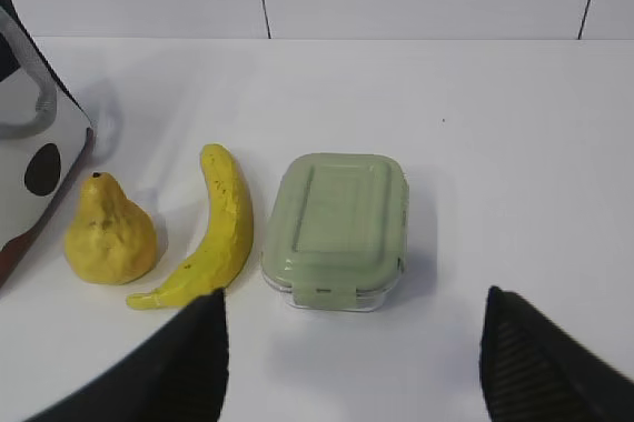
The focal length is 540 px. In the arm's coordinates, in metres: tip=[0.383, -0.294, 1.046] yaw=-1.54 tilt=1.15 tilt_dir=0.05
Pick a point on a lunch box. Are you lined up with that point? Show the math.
Lunch box: pixel (336, 227)
Going straight down, the gripper lands: below the picture
Gap right in the picture: about -0.014 m
Gap up in the picture: about 0.205 m
Picture right, in the arm's axes = (cos(yaw), sin(yaw)) = (cos(-1.54), sin(-1.54)) = (0.031, -1.000)
Picture up, in the arm's axes = (-sin(yaw), cos(yaw)) = (1.000, 0.031)
Move = gap right * picture right + gap up * picture up = -0.014 * (0.031, -1.000) + 0.205 * (1.000, 0.031) = (0.205, 0.020) m
Goal = tip + move = (0.383, -0.294) + (0.205, 0.020) = (0.588, -0.274) m
Length of the move = sqrt(0.205^2 + 0.020^2) = 0.206 m
Lined up (within 0.02 m)? 0.206 >= 0.02, so no
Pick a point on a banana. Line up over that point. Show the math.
Banana: pixel (213, 247)
Going straight down, the gripper lands: below the picture
Gap right in the picture: about -0.114 m
Gap up in the picture: about 0.211 m
Picture right, in the arm's axes = (cos(yaw), sin(yaw)) = (cos(-1.54), sin(-1.54)) = (0.031, -1.000)
Picture up, in the arm's axes = (-sin(yaw), cos(yaw)) = (1.000, 0.031)
Move = gap right * picture right + gap up * picture up = -0.114 * (0.031, -1.000) + 0.211 * (1.000, 0.031) = (0.207, 0.121) m
Goal = tip + move = (0.383, -0.294) + (0.207, 0.121) = (0.590, -0.173) m
Length of the move = sqrt(0.207^2 + 0.121^2) = 0.240 m
Already lined up (within 0.02 m)? 0.240 >= 0.02, so no
